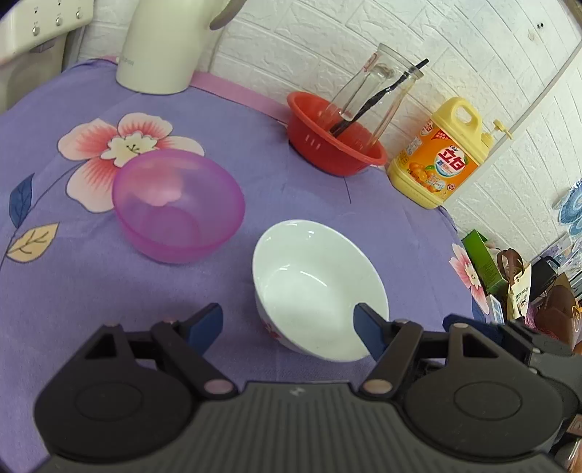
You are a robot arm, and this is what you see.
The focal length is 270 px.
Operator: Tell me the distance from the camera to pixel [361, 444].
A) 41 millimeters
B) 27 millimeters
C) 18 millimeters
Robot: A)
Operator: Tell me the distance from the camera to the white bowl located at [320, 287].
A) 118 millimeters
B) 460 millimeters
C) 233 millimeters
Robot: C)
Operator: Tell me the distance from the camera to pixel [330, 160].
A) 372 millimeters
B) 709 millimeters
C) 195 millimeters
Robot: A)
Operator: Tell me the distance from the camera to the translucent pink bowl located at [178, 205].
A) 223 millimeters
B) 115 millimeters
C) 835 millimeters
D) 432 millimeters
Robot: A)
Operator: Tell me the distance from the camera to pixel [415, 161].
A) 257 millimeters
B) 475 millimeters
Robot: B)
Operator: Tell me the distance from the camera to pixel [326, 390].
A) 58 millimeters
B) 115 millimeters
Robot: A)
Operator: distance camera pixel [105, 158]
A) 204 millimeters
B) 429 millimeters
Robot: A)
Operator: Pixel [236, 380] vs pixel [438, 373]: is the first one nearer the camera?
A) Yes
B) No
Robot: B)
